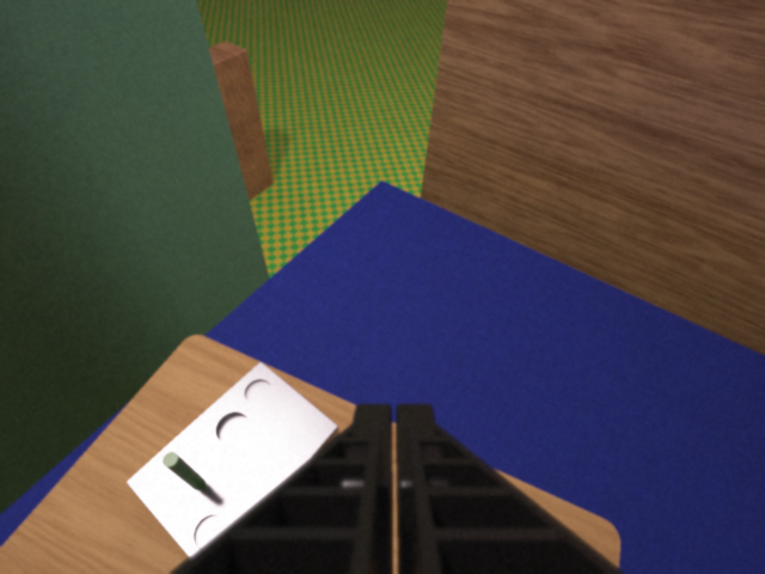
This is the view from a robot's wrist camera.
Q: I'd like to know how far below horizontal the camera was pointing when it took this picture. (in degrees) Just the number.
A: 51
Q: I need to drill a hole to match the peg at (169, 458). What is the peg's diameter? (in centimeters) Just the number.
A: 0.9
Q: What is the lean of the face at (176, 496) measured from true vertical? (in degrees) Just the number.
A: 90
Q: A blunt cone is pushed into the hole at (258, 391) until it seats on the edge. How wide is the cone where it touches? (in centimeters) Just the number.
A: 2.1
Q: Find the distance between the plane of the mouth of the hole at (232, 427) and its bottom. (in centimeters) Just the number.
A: 0.9
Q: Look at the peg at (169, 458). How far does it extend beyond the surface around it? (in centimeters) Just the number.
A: 5.5
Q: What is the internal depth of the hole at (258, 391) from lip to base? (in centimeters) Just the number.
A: 0.4
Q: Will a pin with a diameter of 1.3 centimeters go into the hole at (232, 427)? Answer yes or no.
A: Yes.
